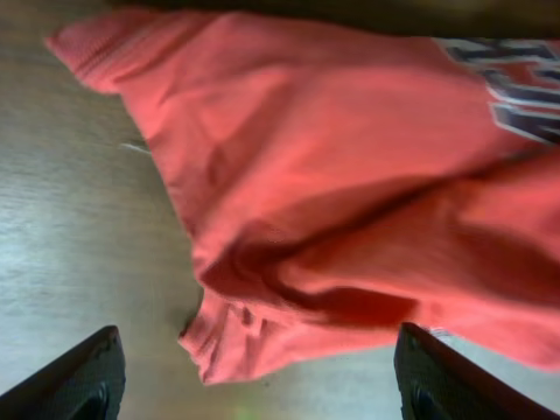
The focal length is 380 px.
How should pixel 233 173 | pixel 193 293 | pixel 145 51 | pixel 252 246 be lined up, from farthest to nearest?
pixel 193 293
pixel 252 246
pixel 233 173
pixel 145 51

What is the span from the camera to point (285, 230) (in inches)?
6.71

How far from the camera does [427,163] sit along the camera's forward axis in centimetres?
15.2

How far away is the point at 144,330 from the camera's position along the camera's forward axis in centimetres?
23.3

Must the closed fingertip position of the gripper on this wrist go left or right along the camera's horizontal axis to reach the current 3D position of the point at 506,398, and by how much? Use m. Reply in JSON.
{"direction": "right", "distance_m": 0.041}

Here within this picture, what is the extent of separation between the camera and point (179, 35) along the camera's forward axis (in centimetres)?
12.6

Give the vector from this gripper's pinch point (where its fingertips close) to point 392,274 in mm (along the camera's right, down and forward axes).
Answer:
(49, -8, 56)

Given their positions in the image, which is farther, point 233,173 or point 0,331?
point 0,331

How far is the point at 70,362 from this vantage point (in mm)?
71

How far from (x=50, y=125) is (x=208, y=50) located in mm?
90

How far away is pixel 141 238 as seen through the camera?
20.0cm

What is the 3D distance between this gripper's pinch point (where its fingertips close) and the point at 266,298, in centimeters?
7.1

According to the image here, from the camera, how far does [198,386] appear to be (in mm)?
263

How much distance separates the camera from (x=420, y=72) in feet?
0.450

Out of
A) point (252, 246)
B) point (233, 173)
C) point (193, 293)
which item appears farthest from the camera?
point (193, 293)

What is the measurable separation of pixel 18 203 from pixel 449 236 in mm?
202

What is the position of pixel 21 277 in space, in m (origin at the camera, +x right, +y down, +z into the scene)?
(-0.146, 0.038, 0.206)

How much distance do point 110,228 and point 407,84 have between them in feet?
0.514

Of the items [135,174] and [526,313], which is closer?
[526,313]

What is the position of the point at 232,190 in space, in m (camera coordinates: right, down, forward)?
(-0.019, -0.008, 0.152)

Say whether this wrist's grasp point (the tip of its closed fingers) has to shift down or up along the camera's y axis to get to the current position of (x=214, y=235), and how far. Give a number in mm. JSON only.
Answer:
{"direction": "up", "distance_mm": 23}

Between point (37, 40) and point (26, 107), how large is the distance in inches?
1.20

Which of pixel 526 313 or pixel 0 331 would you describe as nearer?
pixel 526 313

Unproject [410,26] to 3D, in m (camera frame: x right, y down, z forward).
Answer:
(0.054, -0.076, 0.160)

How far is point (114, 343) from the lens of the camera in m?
0.089

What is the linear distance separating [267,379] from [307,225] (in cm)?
15.0

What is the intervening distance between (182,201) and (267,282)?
0.171 ft
